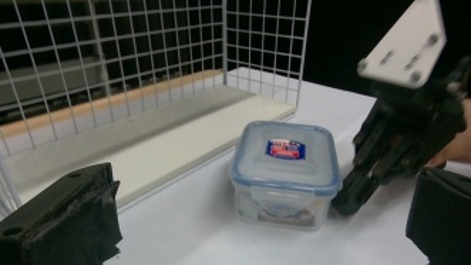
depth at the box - 26 centimeters
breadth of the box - 9 centimeters
